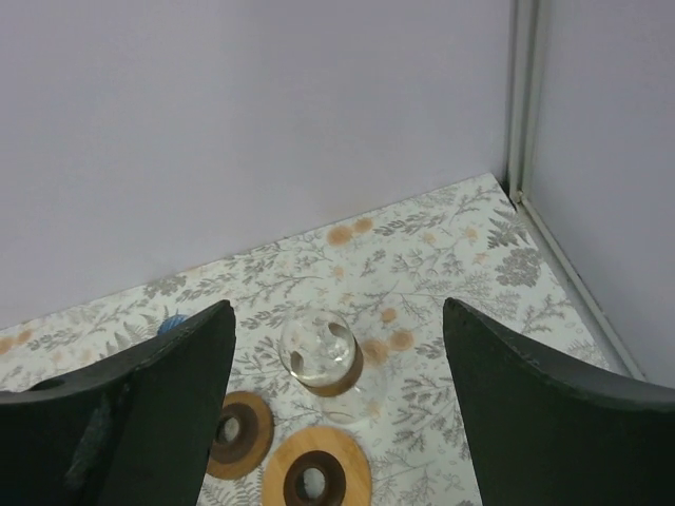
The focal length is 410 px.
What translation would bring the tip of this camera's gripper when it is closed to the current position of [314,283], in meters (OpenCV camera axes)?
(-0.037, 0.018, 0.451)

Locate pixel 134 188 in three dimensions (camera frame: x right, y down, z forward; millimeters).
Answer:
(-275, -92, 546)

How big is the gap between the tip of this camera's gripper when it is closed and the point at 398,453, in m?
0.35

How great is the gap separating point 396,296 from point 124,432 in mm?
490

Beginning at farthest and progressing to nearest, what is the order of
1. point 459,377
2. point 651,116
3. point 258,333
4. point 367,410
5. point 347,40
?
point 258,333 → point 367,410 → point 347,40 → point 651,116 → point 459,377

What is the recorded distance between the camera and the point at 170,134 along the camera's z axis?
1.621ft

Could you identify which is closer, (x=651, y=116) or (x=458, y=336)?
(x=458, y=336)

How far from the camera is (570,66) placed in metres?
0.41

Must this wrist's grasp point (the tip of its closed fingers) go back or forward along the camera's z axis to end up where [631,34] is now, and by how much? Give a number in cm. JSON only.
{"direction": "forward", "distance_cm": 16.8}

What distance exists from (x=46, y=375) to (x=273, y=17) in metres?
0.62

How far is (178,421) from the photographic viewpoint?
9.8 centimetres

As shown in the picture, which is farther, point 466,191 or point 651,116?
point 466,191

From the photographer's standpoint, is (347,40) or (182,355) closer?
(182,355)

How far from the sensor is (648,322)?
1.303 ft

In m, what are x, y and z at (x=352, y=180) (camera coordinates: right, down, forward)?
(0.016, -0.112, 0.602)

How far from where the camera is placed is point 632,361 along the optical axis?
430 millimetres

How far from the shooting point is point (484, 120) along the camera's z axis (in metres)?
0.56

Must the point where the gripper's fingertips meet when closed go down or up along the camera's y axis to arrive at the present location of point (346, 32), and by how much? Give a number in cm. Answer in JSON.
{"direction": "up", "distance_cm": 25.9}

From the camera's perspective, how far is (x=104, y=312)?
682 millimetres

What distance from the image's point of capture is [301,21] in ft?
1.38

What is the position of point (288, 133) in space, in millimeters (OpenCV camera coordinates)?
(-67, -157, 522)

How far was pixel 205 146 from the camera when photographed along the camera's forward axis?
51.5 cm

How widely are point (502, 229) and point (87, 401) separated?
56.8cm

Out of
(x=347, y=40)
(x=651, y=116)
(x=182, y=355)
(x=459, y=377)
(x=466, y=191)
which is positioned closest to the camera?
(x=182, y=355)

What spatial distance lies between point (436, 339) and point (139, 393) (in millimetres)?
455

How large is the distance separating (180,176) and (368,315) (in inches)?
12.16

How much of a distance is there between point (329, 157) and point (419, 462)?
38.8 centimetres
